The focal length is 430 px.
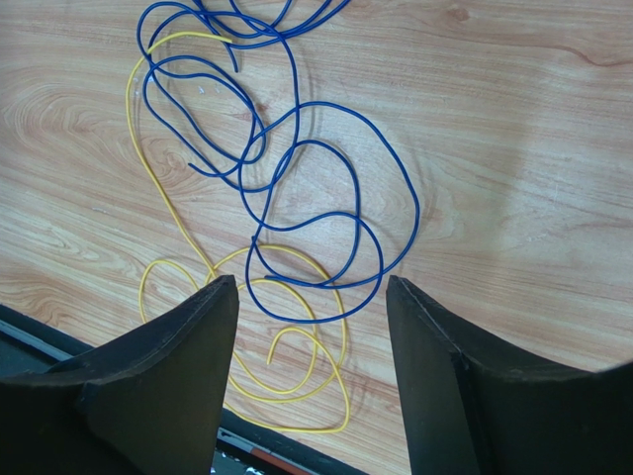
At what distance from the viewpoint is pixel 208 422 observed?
107mm

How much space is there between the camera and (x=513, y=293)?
20.6 centimetres

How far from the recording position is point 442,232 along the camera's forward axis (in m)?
0.211

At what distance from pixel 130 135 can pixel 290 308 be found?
5.94 inches

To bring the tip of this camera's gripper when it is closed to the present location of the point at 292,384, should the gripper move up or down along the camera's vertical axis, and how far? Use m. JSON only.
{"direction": "down", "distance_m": 0.077}

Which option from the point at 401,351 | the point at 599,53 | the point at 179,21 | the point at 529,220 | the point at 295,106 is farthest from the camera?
the point at 179,21

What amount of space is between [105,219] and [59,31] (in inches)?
4.93

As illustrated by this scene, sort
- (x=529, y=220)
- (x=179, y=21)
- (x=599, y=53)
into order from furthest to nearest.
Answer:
(x=179, y=21) → (x=529, y=220) → (x=599, y=53)

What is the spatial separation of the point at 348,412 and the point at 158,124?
8.12 inches

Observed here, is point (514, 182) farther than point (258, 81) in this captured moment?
No

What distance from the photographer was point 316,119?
22.1 centimetres

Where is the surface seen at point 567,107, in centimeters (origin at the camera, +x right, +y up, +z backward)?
(10.5, 5.5, -17.8)

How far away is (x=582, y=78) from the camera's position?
0.174m

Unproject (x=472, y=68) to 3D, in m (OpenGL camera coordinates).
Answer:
(0.069, 0.075, -0.188)

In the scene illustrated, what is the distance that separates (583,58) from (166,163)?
0.737 ft

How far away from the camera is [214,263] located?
0.891 ft

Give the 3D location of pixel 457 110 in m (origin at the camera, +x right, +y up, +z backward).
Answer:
(0.065, 0.058, -0.194)

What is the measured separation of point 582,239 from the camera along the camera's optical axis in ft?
0.619

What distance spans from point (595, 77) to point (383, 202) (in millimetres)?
103

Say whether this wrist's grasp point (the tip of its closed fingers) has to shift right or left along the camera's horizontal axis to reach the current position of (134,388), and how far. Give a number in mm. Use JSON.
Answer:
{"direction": "left", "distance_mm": 26}

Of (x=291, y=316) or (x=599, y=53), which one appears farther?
(x=291, y=316)

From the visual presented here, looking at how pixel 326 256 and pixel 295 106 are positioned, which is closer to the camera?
pixel 295 106

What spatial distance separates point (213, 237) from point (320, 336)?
9.0cm

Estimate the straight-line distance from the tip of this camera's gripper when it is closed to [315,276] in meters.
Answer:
0.096

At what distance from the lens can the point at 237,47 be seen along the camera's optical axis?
0.224 metres

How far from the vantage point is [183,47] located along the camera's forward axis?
0.787 ft

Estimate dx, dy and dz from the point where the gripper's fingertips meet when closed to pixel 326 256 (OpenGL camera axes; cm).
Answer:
(0.8, 0.6, -9.0)
